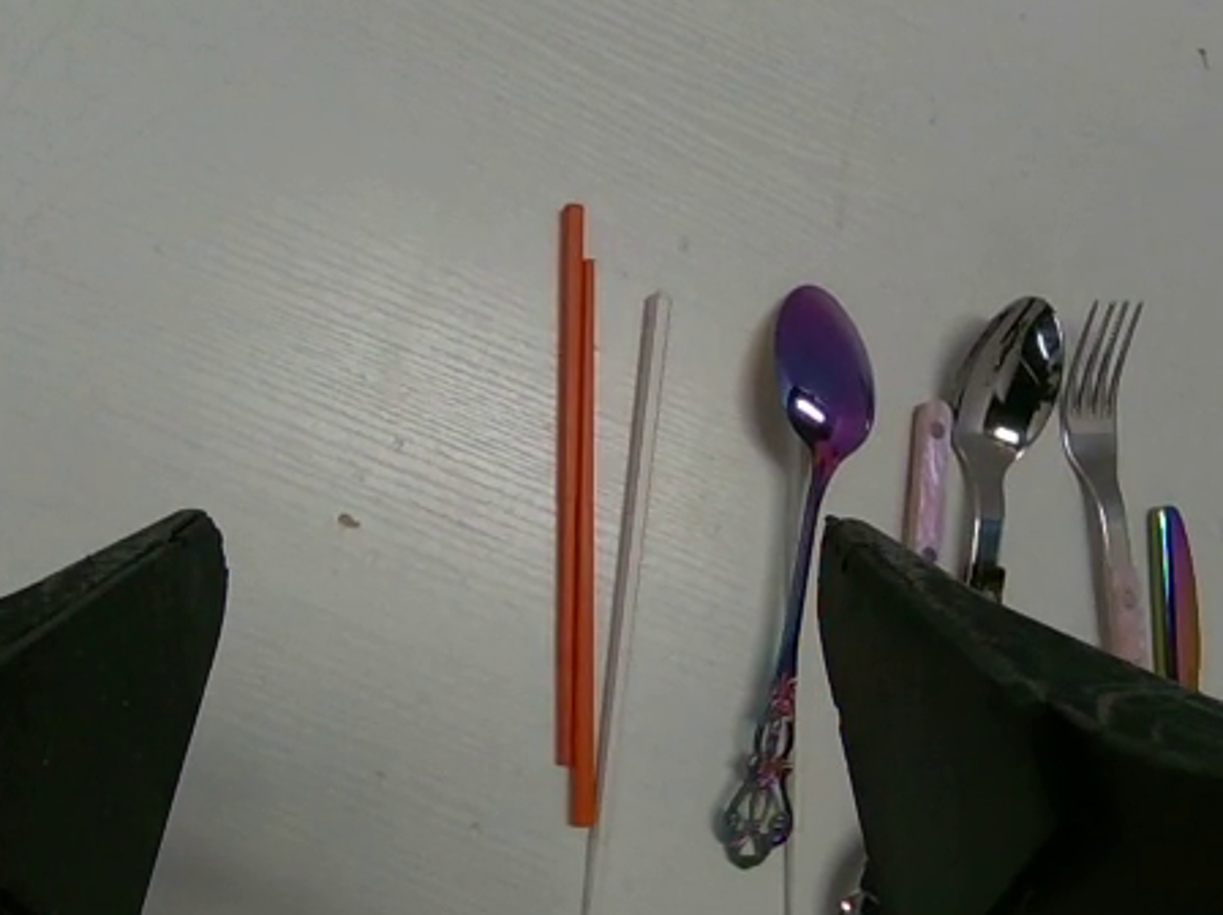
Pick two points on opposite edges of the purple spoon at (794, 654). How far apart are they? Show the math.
Physical span ≈ 18.9 cm
Edge pixels: (775, 848), (831, 298)
Span in pixels = √((831 - 775)² + (848 - 298)²) = 553 px
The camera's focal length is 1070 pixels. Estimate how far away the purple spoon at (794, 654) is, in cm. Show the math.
Depth = focal length × physical span / span in pixels = 1070 × 18.9 / 553 = 36.6 cm
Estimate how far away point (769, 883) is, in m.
0.355
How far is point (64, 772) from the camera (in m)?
0.103
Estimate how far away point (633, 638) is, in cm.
35.7
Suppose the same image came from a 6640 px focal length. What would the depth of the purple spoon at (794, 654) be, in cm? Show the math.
Depth = focal length × physical span / span in pixels = 6640 × 18.9 / 553 = 226.9 cm
